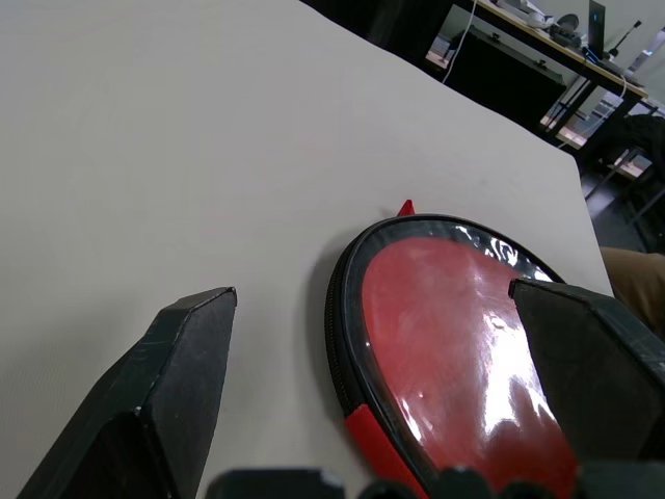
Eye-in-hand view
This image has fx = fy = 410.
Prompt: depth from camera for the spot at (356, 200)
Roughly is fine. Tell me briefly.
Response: Its depth is about 27 cm.

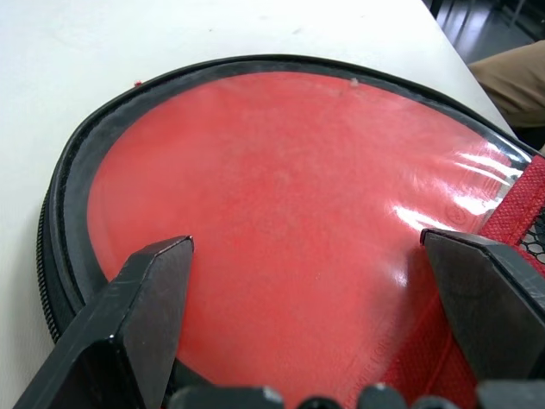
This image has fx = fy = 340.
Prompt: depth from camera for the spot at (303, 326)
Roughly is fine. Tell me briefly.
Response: Its depth is about 9 cm.

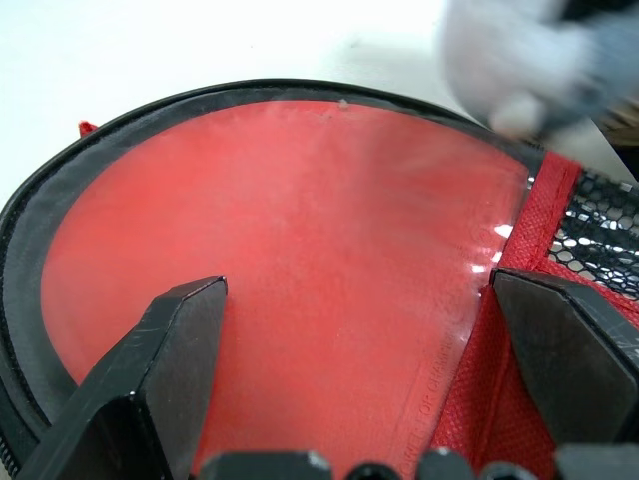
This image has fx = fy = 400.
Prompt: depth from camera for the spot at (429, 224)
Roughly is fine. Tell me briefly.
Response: Its depth is about 12 cm.

